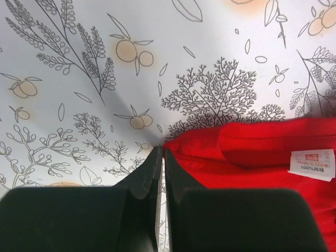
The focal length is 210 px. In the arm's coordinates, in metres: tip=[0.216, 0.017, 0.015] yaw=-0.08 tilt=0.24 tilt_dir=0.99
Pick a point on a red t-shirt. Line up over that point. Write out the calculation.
Red t-shirt: pixel (262, 152)
Spot straight below the gripper: (161, 147)
Error right in the image ≈ 0.073 m
Error up in the image ≈ 0.000 m
Image right, in the arm's axes = (cos(yaw), sin(yaw)) = (cos(-0.08), sin(-0.08)) = (0.997, -0.080)
Image up, in the arm's axes = (-sin(yaw), cos(yaw)) = (0.080, 0.997)
Move = error right × image right + error up × image up = 0.073 × (0.997, -0.080) + 0.000 × (0.080, 0.997) = (0.073, -0.006) m
Goal = tip + move = (0.216, 0.017) + (0.073, -0.006) = (0.289, 0.011) m
Distance to move = √(0.073² + (-0.006)²) = 0.073 m
Lined up before moving (within 0.02 m)? 0.073 ≥ 0.02, so no
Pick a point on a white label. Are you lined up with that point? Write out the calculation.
White label: pixel (312, 163)
Spot straight below the gripper: (161, 147)
Error right in the image ≈ 0.103 m
Error up in the image ≈ 0.000 m
Image right, in the arm's axes = (cos(yaw), sin(yaw)) = (cos(-0.08), sin(-0.08)) = (0.997, -0.080)
Image up, in the arm's axes = (-sin(yaw), cos(yaw)) = (0.080, 0.997)
Move = error right × image right + error up × image up = 0.103 × (0.997, -0.080) + 0.000 × (0.080, 0.997) = (0.103, -0.008) m
Goal = tip + move = (0.216, 0.017) + (0.103, -0.008) = (0.319, 0.009) m
Distance to move = √(0.103² + (-0.008)²) = 0.103 m
Lined up (within 0.02 m)? 0.103 ≥ 0.02, so no
